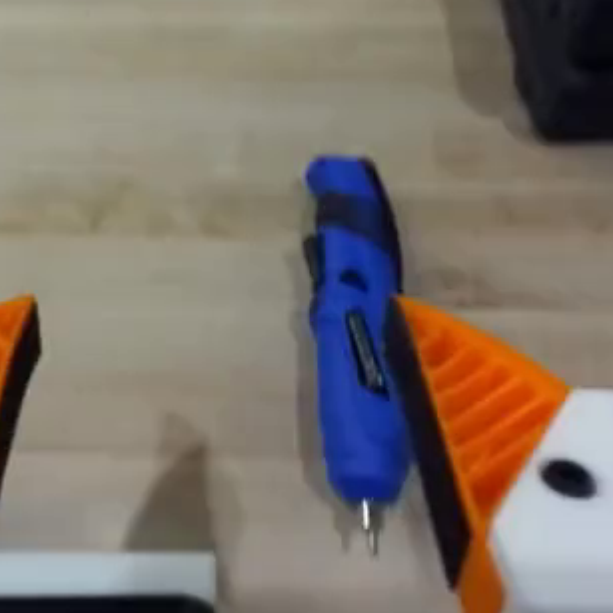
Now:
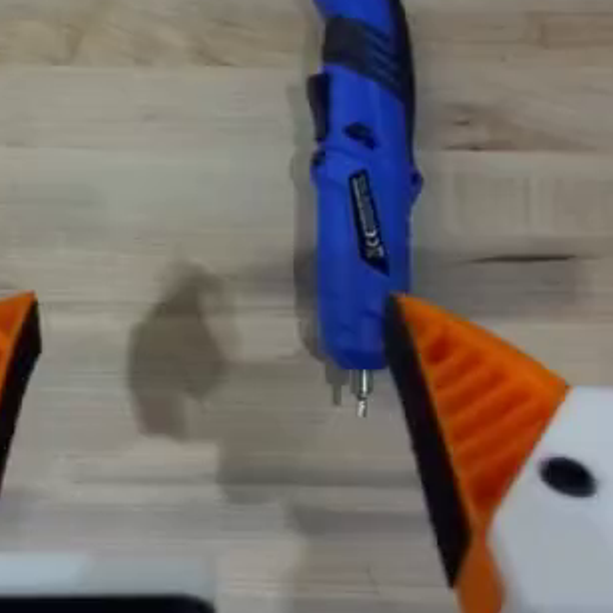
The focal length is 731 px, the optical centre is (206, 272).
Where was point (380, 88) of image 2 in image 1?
[368, 242]
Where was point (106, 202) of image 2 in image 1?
[116, 351]
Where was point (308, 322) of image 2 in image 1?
[312, 463]
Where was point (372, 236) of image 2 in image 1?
[370, 366]
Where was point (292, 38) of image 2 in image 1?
[289, 217]
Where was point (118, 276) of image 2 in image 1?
[123, 421]
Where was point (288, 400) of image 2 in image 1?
[296, 552]
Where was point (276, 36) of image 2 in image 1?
[274, 215]
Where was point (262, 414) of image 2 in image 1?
[268, 568]
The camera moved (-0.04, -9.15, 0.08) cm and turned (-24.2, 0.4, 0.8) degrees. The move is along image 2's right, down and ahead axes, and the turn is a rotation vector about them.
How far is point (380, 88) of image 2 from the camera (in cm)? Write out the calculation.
Same point in image 1: (368, 242)
Lens distortion: small
Corrected for the turn = (368, 242) rotated by (24.2, -0.4, -0.8) degrees = (378, -96)
Shift in y = -96 − 88 = -184 px
Pixels from centre = -96 − 272 = -368 px
Depth = (focal length × move down − pixels from centre × move ahead) / shift = (731 × (-9.15) − (-368) × 0.08) / (-184) = (-6688.65 − (-29.44)) / (-184) = -6659.21 / (-184) = 36.2 cm
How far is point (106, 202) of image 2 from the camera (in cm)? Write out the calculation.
Same point in image 1: (116, 351)
Lens distortion: small
Corrected for the turn = (116, 351) rotated by (24.2, -0.4, -0.8) degrees = (105, 35)
Shift in y = 35 − 202 = -167 px
Pixels from centre = 35 − 272 = -237 px
Depth = (focal length × move down − pixels from centre × move ahead) / shift = (731 × (-9.15) − (-237) × 0.08) / (-167) = (-6688.65 − (-18.96)) / (-167) = -6669.69 / (-167) = 39.9 cm
